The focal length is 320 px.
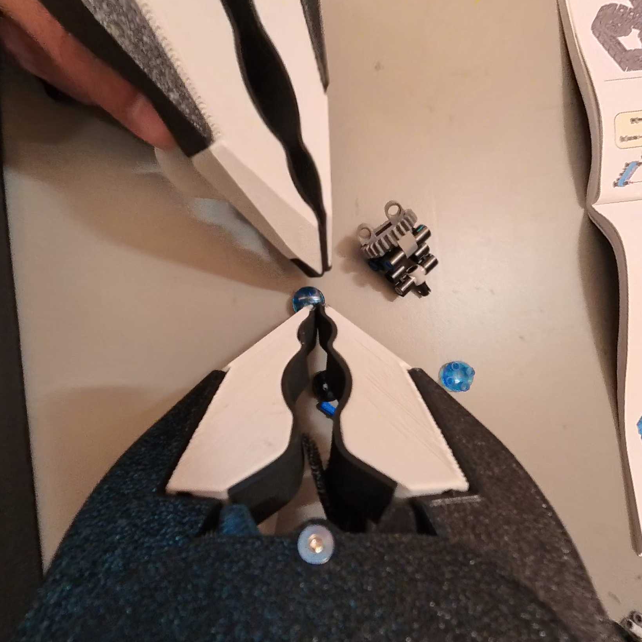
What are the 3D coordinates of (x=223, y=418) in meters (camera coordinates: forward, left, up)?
(0.078, 0.024, -0.025)

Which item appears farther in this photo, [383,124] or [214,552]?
[383,124]

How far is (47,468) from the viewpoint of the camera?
150 millimetres

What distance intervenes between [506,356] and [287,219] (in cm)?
13.1

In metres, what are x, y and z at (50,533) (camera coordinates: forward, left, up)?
(0.147, 0.133, -0.105)

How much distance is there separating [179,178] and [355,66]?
113 mm

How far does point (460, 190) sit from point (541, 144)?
0.050 meters

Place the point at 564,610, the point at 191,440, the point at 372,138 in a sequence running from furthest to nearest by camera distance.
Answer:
the point at 372,138 > the point at 191,440 > the point at 564,610

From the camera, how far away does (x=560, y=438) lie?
0.532ft

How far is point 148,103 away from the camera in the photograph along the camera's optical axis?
0.325ft

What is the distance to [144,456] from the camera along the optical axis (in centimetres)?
6.8

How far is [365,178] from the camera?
6.65 inches

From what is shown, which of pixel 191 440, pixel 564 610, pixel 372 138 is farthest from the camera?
pixel 372 138

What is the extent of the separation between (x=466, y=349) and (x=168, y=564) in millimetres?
155

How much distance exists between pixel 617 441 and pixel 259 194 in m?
0.213

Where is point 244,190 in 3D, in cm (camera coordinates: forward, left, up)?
(10.4, 2.4, 4.1)

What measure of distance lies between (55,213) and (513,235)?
0.763ft

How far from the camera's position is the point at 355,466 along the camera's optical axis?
66mm

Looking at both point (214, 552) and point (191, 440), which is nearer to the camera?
point (214, 552)

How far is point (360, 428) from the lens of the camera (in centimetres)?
7.5

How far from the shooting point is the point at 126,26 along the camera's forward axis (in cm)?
7.5

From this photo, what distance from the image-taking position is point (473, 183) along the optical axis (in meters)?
0.171

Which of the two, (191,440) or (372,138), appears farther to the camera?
(372,138)
